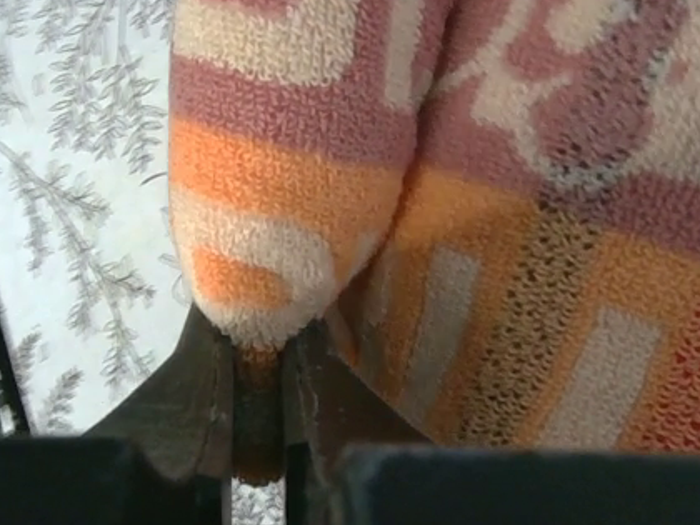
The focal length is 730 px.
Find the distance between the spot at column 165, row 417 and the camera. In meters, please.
Approximately 0.083 meters.
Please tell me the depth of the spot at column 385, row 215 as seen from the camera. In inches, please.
Approximately 4.8 inches.
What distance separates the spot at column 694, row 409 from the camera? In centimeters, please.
Approximately 11.2 centimeters.
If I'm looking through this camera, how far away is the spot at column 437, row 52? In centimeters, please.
Approximately 11.8 centimeters.
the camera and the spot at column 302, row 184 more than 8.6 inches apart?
No.
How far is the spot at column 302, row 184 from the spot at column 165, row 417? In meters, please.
Approximately 0.042 meters.
